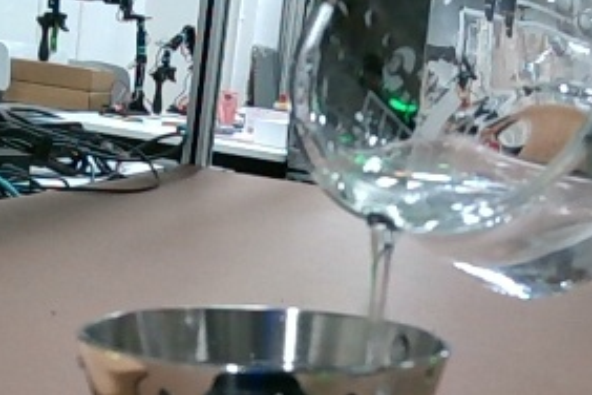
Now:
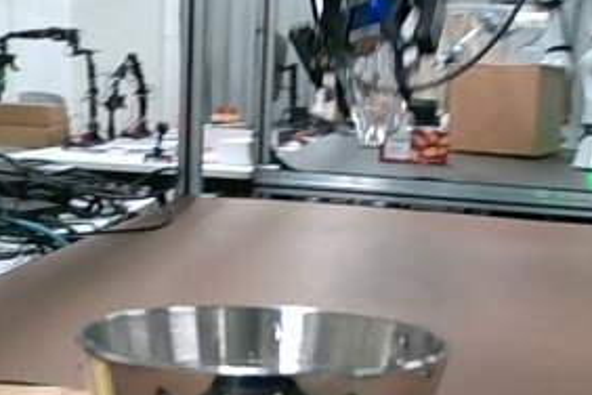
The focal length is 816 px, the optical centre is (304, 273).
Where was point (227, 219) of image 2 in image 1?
[225, 194]
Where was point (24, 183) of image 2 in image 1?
out of view
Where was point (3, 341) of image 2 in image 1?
out of view
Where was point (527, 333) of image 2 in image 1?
[521, 358]
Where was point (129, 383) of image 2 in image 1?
on the gripper
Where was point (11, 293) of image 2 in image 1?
out of view
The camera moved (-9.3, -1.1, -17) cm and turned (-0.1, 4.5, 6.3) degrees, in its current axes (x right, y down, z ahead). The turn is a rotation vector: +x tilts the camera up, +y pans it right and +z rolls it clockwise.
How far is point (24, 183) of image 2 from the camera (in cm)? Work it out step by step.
In image 1: out of view, so can't triangulate
Estimated depth ≈ 124.8 cm
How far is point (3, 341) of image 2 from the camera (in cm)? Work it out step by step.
In image 1: out of view, so can't triangulate
Estimated depth ≈ 65.6 cm
